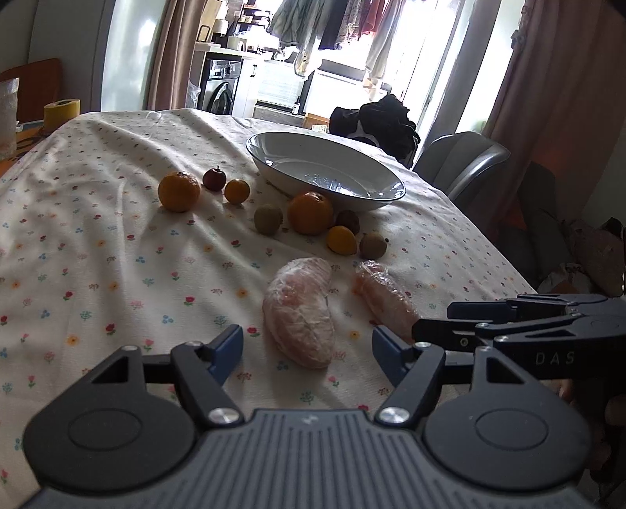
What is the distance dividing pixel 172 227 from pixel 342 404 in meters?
0.187

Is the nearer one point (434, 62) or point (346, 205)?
point (346, 205)

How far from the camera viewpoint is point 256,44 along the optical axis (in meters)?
2.173

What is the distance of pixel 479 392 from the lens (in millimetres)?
61

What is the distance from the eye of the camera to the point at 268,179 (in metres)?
0.303

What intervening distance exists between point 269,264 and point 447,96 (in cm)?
143.7

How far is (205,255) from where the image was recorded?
0.688ft

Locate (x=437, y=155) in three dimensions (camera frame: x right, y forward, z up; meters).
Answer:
(0.566, 1.132, 0.466)

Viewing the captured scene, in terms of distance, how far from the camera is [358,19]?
1539 millimetres

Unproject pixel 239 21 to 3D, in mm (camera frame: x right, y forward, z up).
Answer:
(-673, 2052, 2325)

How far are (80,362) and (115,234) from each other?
4.51 inches

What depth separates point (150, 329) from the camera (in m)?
0.146

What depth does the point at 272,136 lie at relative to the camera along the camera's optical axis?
38.2cm

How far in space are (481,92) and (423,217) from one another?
1171mm

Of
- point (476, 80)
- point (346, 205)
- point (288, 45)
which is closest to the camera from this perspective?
point (346, 205)

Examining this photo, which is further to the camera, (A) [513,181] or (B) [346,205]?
(A) [513,181]

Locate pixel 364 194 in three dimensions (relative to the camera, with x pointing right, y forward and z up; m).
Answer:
(0.074, 0.373, 0.088)

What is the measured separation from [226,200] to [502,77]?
130.6cm

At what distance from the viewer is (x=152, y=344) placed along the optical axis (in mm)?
139

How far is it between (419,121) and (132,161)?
1678mm

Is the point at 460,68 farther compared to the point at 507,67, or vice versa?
the point at 460,68

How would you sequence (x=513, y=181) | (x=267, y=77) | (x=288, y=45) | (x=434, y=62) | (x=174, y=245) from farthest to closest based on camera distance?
(x=267, y=77) > (x=288, y=45) > (x=434, y=62) > (x=513, y=181) > (x=174, y=245)

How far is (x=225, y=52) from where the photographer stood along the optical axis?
4.767 feet
